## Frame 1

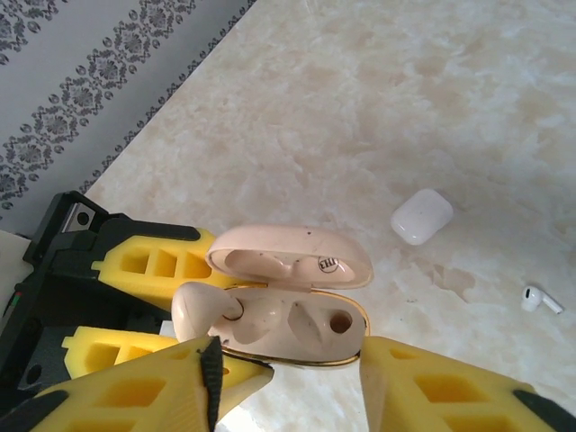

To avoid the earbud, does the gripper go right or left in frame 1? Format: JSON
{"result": "left"}
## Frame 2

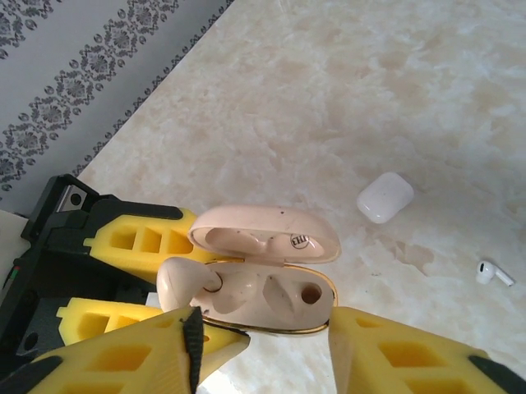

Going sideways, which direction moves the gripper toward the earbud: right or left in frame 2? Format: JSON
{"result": "right"}
